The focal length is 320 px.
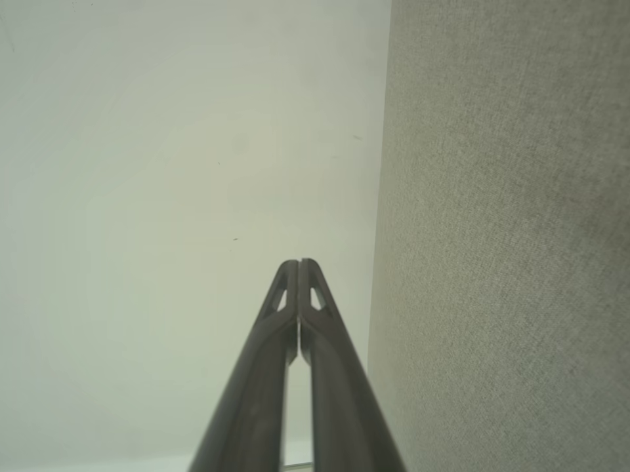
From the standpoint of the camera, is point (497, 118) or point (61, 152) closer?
point (497, 118)

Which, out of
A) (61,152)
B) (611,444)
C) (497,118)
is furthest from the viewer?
(61,152)

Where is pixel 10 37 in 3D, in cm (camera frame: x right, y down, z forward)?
(-36.1, -23.8, 37.7)

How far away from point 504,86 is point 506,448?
0.203m

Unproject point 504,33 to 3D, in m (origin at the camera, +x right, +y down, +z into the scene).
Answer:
(0.098, -0.105, 0.172)

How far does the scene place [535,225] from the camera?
15.3 cm

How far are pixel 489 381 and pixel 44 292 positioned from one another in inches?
24.50

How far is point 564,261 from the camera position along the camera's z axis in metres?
0.138

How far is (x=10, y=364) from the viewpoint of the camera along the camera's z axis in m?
0.536

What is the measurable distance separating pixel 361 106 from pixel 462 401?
41.9 cm

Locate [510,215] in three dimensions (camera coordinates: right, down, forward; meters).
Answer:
(0.103, -0.011, 0.170)

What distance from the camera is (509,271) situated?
0.172m

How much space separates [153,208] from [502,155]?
1.469 feet

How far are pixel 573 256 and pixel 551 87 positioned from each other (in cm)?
7.4

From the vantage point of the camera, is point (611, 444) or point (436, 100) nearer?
point (611, 444)

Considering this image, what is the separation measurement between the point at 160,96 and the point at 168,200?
143 mm

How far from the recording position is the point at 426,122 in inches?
11.01

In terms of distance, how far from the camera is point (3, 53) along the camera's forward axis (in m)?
0.382

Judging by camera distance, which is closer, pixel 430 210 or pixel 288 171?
pixel 430 210

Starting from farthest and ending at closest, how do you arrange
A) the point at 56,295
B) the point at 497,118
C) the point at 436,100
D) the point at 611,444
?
the point at 56,295 → the point at 436,100 → the point at 497,118 → the point at 611,444

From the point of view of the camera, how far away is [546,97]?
145 mm

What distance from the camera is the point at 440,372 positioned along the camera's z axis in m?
0.260

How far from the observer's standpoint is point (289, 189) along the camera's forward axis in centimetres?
50.9
